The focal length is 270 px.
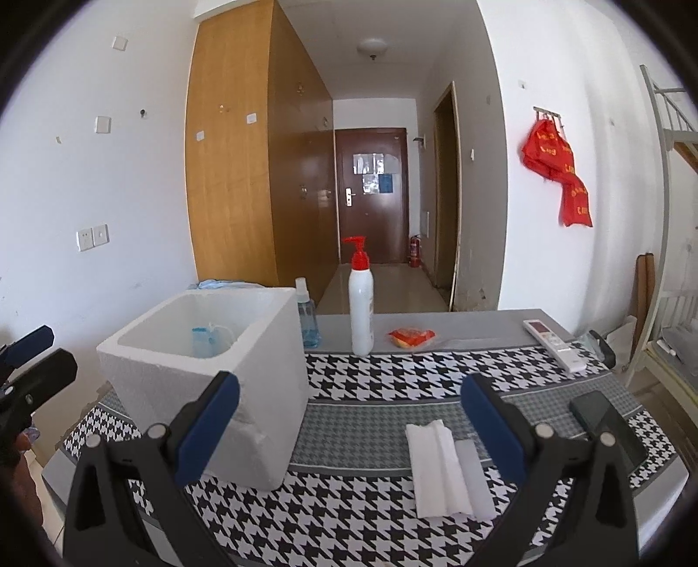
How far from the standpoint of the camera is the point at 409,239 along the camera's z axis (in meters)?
3.786

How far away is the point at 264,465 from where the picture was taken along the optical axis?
190 millimetres

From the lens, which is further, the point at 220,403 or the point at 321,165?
the point at 321,165

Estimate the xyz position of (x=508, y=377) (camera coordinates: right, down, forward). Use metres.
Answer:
(0.251, 0.127, 0.356)

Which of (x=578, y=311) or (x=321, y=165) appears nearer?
(x=578, y=311)

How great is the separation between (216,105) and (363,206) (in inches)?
107.82

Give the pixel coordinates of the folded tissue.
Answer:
(436,469)

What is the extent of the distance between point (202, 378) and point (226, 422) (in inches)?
3.27

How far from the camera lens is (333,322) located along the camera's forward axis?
574mm

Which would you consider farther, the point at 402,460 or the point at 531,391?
the point at 531,391

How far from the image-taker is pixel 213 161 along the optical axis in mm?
1268

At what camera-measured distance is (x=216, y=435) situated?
0.078 metres

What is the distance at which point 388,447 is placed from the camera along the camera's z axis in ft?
0.875

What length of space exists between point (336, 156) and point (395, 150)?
848 millimetres

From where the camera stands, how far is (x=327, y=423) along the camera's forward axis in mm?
309

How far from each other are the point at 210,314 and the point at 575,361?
1.893 ft

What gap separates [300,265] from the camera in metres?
1.975

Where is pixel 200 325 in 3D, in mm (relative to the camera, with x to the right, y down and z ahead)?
(-199, 38, 316)
